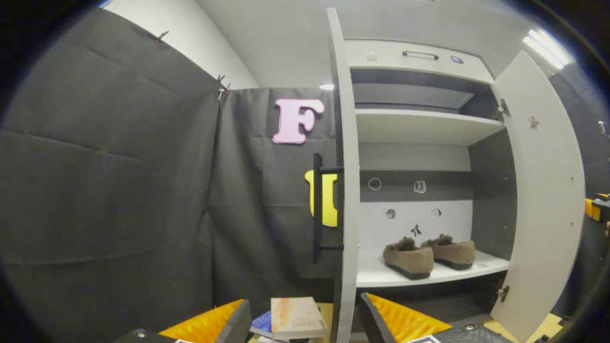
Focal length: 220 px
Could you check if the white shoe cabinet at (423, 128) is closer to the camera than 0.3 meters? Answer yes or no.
no
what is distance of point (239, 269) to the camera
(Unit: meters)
1.084
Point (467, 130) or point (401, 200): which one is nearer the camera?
point (467, 130)
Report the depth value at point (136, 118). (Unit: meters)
0.644
